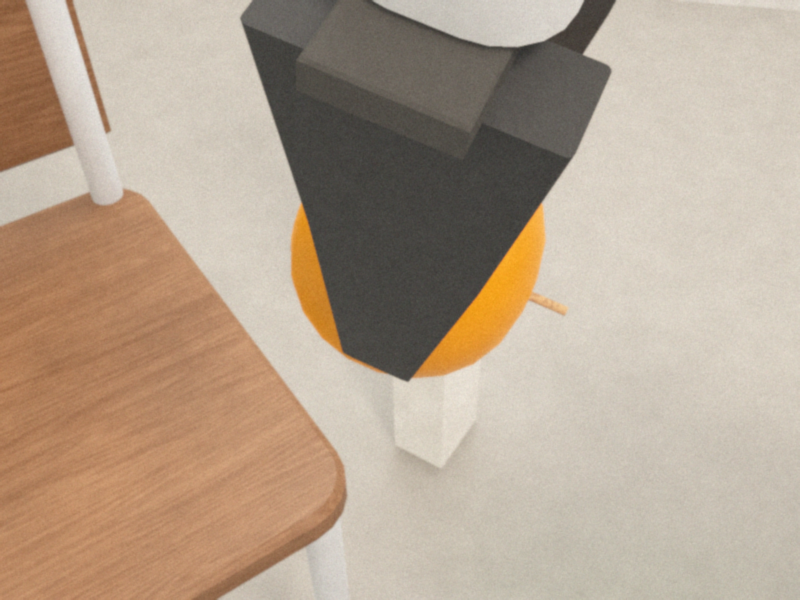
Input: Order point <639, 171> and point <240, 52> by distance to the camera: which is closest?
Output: Point <639, 171> is the nearer one.
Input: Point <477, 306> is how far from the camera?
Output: That's 20.9cm.
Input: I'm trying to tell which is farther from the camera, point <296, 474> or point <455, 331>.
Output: Point <296, 474>, I'd say.
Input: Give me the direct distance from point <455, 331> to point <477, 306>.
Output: ~0.8cm
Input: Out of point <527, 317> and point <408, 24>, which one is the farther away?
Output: Farther: point <527, 317>
